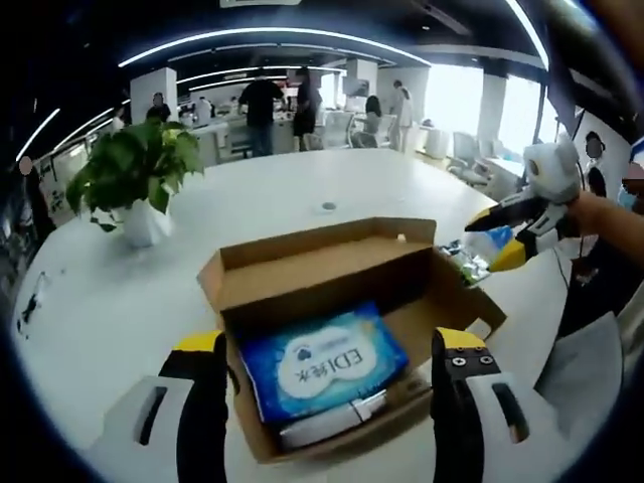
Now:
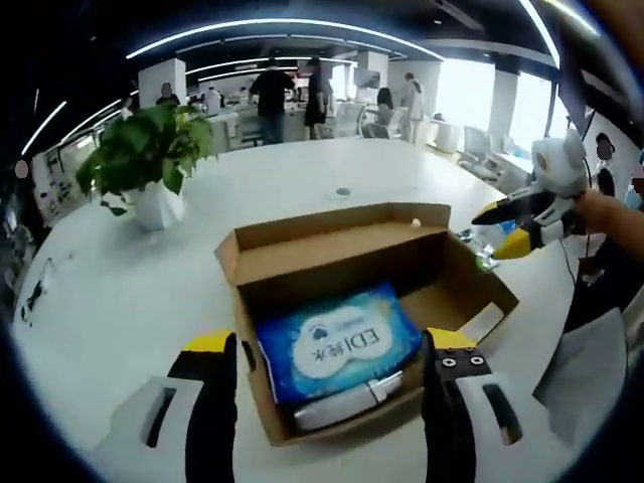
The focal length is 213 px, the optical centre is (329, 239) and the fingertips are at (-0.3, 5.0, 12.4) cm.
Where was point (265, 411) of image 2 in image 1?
[251, 430]
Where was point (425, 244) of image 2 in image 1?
[410, 260]
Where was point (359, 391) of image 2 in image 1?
[343, 411]
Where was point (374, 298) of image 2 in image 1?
[358, 317]
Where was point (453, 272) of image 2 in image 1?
[440, 286]
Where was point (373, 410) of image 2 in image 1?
[358, 427]
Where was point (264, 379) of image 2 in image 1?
[249, 399]
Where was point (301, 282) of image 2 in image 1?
[285, 303]
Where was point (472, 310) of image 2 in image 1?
[460, 324]
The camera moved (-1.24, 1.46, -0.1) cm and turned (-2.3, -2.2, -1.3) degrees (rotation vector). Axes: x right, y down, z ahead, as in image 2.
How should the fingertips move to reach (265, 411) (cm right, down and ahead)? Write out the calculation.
Same point in image 1: (251, 430)
Lens distortion: too large to triangulate
Depth ≈ 10.9 cm
Right of the camera ≈ -4.6 cm
Down from the camera ≈ 12.2 cm
Offset = (right, down, depth) - fingertips = (-4.6, 12.2, 10.9) - (-0.3, 5.0, 12.4) = (-4.3, 7.2, -1.5) cm
If I closed now, would that point be between the fingertips? no
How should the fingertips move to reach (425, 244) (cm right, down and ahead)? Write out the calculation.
Same point in image 1: (410, 260)
Lens distortion: too large to triangulate
Depth ≈ 27.3 cm
Right of the camera ≈ 13.1 cm
Down from the camera ≈ 0.6 cm
Offset = (right, down, depth) - fingertips = (13.1, 0.6, 27.3) - (-0.3, 5.0, 12.4) = (13.4, -4.4, 14.9) cm
If I closed now, would that point be between the fingertips? no
